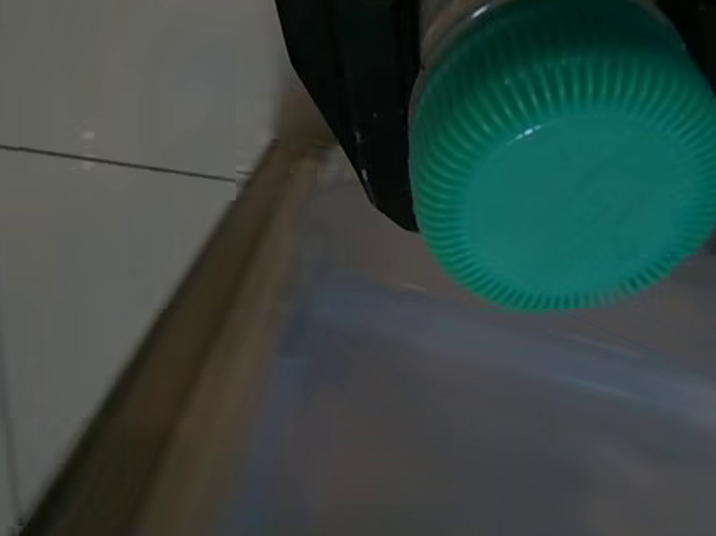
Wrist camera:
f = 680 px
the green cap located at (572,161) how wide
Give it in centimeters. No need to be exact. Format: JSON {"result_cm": 3}
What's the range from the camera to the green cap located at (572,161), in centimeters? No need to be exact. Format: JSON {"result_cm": 6}
